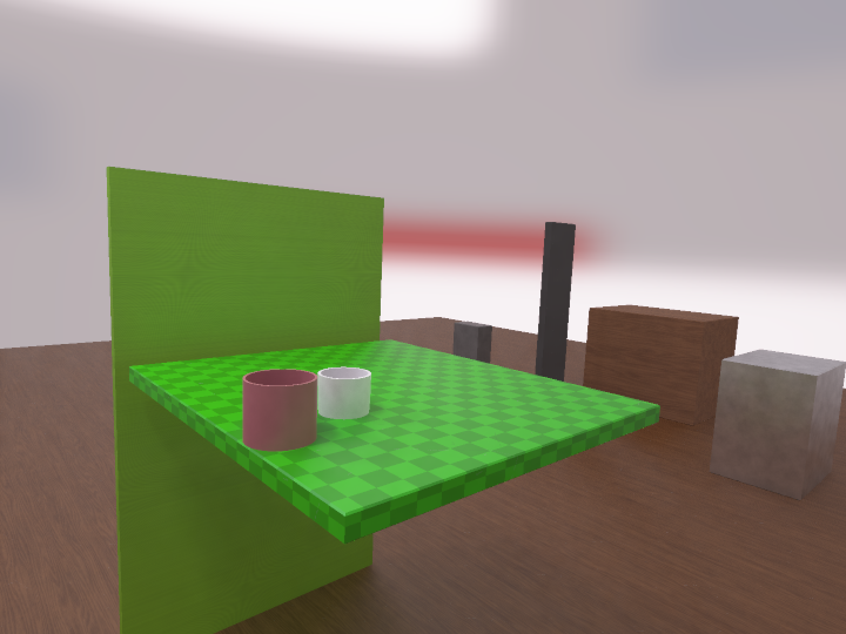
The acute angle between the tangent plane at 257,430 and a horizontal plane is 90°.
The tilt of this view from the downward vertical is 83°.
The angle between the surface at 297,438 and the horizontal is 90°.
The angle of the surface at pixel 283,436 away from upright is 0°.
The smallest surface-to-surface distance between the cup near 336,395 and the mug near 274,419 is 2.0 cm.
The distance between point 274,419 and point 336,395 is 13.5 cm.
